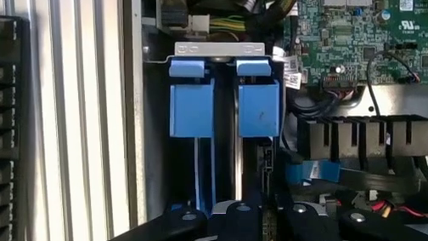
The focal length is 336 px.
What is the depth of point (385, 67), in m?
0.316
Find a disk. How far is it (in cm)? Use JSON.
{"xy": [258, 111], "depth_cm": 16.9}
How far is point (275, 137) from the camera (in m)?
0.179
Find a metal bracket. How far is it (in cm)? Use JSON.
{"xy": [220, 49], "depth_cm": 16.6}
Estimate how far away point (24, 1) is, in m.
0.311
